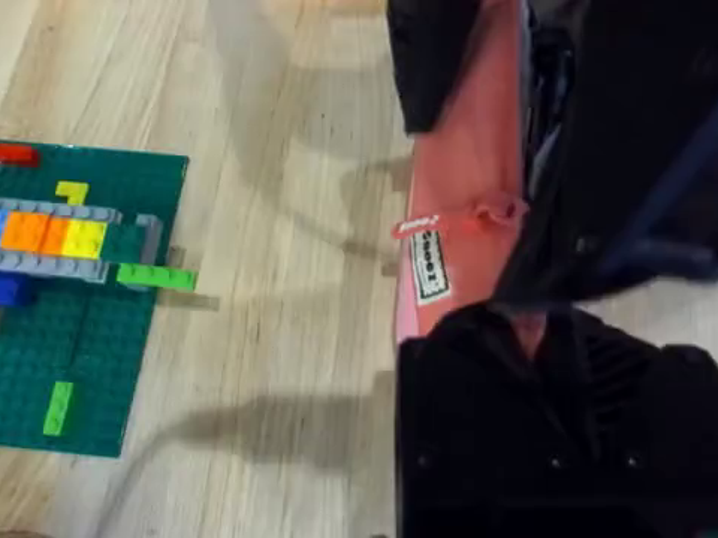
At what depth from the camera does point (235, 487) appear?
257mm

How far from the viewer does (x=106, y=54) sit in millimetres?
337

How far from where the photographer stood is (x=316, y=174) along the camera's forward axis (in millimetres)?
305

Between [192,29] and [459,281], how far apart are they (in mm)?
246

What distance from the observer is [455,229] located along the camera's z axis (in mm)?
208

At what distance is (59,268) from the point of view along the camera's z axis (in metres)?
0.24

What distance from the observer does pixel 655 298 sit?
27.3 cm

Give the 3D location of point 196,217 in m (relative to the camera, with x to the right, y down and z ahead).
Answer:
(-0.088, -0.028, 0.301)

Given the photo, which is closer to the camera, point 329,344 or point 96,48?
point 329,344

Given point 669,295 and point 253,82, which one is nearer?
point 669,295

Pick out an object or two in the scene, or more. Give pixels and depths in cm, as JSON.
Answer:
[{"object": "green baseplate", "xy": [90, 372], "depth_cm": 27.4}, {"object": "pink fabric", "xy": [458, 165], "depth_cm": 22.0}]

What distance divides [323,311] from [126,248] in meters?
0.10

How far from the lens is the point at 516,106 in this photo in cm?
19.5

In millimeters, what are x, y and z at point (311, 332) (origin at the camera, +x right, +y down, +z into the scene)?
(-24, 32, 278)

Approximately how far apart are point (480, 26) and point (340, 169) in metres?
0.12

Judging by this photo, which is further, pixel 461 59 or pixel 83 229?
pixel 83 229

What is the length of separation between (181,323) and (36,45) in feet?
0.67

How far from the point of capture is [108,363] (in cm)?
27.5
